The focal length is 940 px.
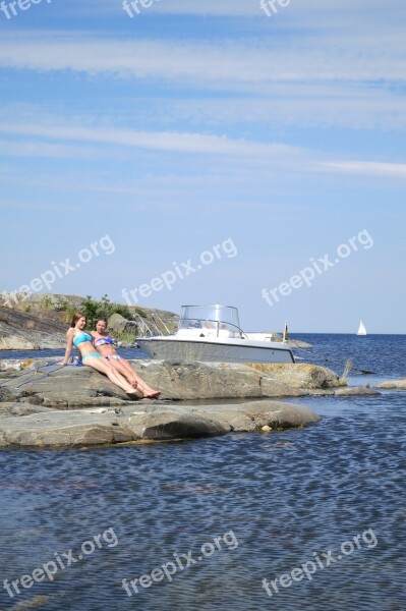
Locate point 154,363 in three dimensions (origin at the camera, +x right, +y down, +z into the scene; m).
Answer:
(-1.42, 1.67, 27.27)

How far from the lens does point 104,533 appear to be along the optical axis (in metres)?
11.0

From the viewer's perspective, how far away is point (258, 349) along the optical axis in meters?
36.7

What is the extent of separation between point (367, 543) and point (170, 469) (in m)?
5.08

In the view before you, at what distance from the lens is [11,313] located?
74375mm

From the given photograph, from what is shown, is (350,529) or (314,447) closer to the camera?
(350,529)

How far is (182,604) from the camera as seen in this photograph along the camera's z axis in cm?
857

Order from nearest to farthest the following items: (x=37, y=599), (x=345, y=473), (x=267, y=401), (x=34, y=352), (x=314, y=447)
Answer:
(x=37, y=599)
(x=345, y=473)
(x=314, y=447)
(x=267, y=401)
(x=34, y=352)

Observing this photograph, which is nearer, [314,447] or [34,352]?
[314,447]

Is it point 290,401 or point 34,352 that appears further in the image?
point 34,352

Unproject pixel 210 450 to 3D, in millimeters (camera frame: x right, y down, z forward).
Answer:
(132, 2691, 17422)

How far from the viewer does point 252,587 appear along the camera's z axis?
909 cm

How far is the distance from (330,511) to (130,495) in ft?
9.22

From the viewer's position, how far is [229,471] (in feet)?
50.1

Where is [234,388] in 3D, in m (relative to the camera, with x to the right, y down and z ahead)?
(0.93, 2.45, 27.72)

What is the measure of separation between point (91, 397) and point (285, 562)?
520 inches

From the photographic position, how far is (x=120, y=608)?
841 centimetres

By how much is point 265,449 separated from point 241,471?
2.46m

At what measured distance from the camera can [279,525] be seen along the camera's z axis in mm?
11516

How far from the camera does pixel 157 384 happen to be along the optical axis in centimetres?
2625

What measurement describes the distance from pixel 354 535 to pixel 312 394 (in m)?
19.6

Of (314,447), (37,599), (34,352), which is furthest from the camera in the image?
(34,352)

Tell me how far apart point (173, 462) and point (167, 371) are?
1092cm
